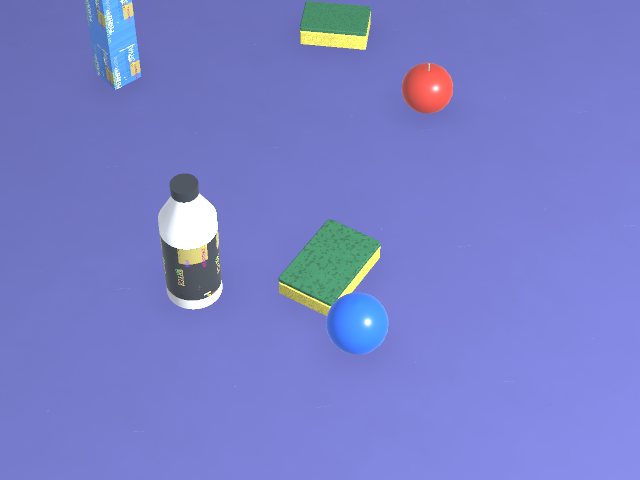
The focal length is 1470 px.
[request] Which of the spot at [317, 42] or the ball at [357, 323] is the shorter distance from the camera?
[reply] ball at [357, 323]
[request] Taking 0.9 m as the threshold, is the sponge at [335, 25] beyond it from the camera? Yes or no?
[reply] Yes
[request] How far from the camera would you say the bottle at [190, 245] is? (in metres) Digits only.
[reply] 1.55
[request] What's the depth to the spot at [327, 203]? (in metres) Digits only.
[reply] 1.73
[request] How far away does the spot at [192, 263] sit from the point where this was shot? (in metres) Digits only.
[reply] 1.57
